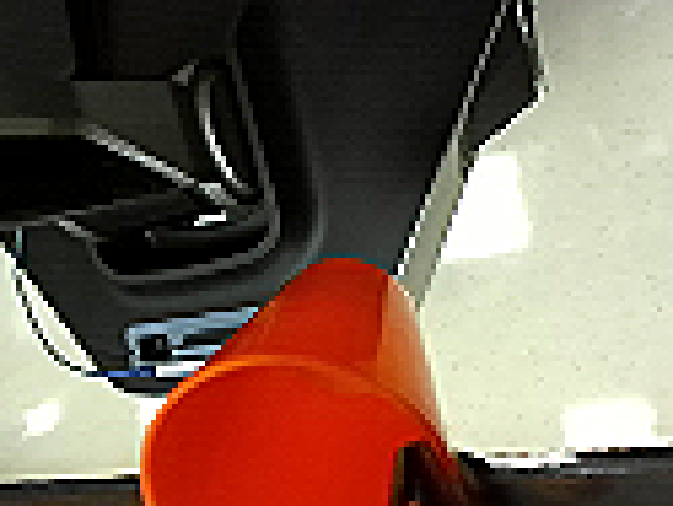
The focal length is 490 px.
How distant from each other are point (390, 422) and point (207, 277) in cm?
35.7

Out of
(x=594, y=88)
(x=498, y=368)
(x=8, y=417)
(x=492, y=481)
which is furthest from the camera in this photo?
(x=8, y=417)

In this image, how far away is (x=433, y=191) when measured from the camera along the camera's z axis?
1.328 feet

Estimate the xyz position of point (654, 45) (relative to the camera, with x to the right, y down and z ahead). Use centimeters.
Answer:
(40.1, -26.3, 59.4)

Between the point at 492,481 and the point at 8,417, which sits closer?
the point at 492,481

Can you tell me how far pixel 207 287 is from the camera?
0.478m

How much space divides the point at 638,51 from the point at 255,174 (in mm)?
525

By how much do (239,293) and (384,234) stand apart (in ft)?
0.494

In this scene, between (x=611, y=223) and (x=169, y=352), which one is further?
(x=611, y=223)

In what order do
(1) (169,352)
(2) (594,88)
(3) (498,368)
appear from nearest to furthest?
(1) (169,352), (2) (594,88), (3) (498,368)

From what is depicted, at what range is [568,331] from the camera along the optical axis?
28.25 inches

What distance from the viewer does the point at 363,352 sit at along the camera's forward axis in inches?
4.98

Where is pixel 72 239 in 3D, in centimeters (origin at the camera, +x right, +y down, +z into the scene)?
(-28.9, -1.5, 54.9)

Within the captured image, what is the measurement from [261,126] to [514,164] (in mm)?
412

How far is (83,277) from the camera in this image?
1.815 ft

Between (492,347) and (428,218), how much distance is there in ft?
1.370

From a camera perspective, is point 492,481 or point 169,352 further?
point 169,352

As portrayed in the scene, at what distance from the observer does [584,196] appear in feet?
2.177

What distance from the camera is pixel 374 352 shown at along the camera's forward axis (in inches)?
5.03

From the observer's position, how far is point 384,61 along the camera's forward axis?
39.9 centimetres

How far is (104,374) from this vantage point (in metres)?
0.535

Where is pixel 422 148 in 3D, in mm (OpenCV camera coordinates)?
(72, -87, 400)

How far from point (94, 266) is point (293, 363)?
48.6 centimetres
